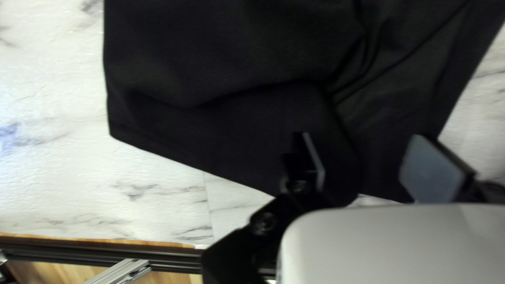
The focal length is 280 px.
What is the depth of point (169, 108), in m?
0.19
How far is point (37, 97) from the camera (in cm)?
23.7
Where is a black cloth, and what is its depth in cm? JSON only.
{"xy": [235, 72], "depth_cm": 15.2}
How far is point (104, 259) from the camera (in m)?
0.33
